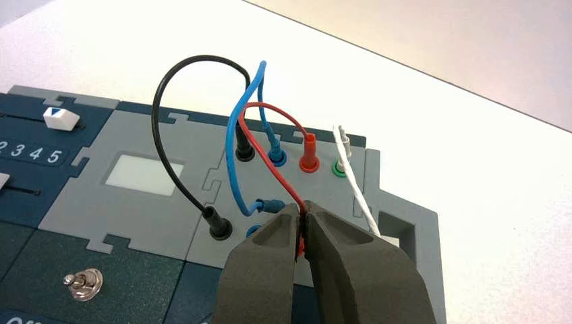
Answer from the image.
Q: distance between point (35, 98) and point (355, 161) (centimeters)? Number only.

26.0

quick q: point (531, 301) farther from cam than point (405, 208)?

yes

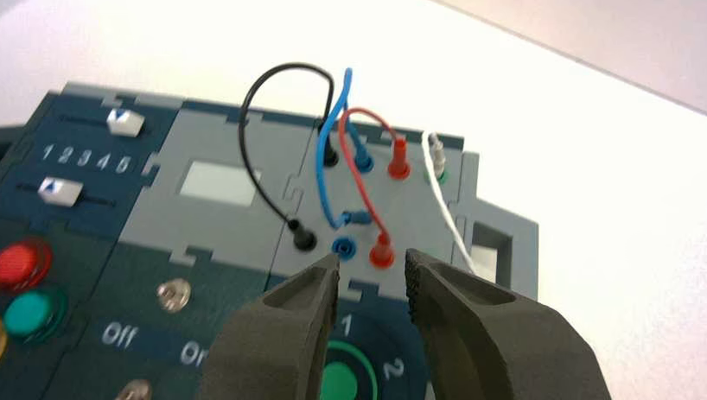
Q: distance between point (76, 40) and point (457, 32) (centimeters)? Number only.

43.1

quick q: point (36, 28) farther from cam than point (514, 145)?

yes

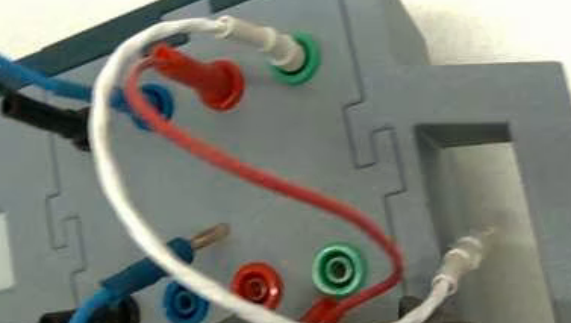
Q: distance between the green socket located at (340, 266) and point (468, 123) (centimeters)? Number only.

4.7

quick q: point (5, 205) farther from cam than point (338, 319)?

yes

